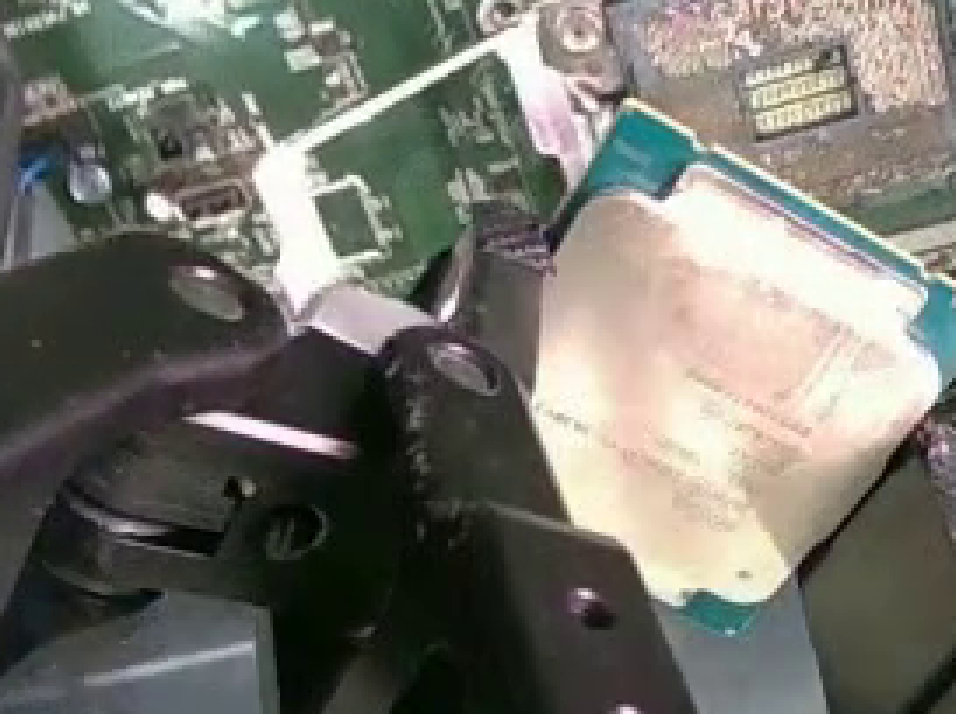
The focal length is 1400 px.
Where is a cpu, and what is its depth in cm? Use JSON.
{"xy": [733, 393], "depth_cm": 14.4}
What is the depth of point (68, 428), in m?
0.084
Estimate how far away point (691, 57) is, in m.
0.245
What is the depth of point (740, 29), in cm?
24.2
